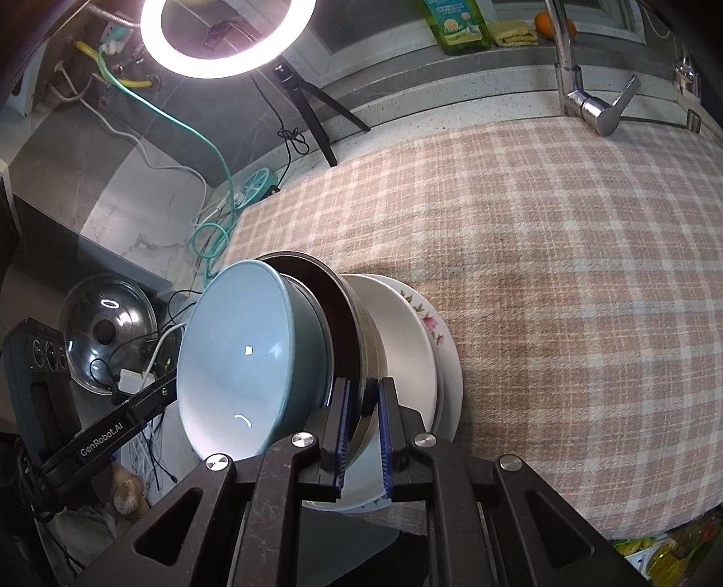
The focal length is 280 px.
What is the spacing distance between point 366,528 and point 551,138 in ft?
1.46

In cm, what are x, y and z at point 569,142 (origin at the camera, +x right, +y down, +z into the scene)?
(23.1, -19.1, 20.4)

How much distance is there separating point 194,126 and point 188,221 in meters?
0.24

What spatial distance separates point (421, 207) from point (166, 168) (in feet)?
2.15

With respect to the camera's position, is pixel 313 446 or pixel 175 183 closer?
pixel 313 446

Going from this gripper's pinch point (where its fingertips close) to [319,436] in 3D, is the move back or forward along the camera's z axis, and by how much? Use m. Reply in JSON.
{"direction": "back", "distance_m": 0.046}

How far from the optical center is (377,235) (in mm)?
289

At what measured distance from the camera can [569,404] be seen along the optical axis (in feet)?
0.49

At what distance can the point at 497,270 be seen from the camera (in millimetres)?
210

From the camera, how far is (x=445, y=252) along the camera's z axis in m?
0.24

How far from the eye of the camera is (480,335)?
0.662ft

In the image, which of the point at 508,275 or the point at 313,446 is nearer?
the point at 313,446

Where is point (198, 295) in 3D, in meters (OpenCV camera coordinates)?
(-0.358, -0.038, 0.532)

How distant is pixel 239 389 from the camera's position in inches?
5.43

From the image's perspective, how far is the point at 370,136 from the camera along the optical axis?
0.43 m

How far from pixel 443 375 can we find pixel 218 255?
21.89 inches

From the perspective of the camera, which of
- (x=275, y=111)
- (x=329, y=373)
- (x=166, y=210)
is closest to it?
(x=329, y=373)

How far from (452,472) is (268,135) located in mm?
635

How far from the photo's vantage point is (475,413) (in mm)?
184

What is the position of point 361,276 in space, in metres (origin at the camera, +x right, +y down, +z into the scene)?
(-0.001, -0.027, 0.208)

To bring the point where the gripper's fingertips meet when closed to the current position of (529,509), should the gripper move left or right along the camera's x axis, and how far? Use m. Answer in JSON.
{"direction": "right", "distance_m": 0.039}

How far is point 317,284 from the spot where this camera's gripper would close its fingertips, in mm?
57

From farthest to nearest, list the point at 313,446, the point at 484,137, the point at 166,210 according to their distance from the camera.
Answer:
the point at 166,210
the point at 484,137
the point at 313,446

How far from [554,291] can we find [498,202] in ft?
0.33

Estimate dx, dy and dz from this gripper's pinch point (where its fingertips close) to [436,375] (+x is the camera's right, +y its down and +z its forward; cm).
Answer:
(4.1, -0.1, 2.4)

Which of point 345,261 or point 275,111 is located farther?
point 275,111

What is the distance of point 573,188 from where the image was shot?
0.19 m
